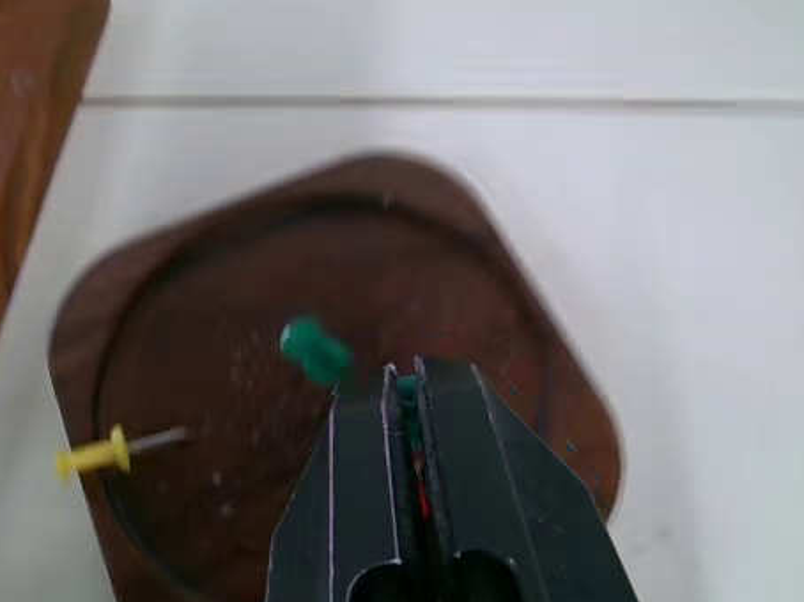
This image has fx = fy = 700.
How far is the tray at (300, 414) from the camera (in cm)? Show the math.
True span: about 9.4 cm
Opposite edges: (94, 523), (533, 292)
Span in pixels = sqrt((533 - 94)^2 + (523 - 292)^2) = 496 px
Depth = focal length * true span / span in pixels = 700 * 9.4 / 496 = 13.3 cm
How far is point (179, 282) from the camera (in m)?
0.140
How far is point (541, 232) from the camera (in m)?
0.146
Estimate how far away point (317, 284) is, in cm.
14.1
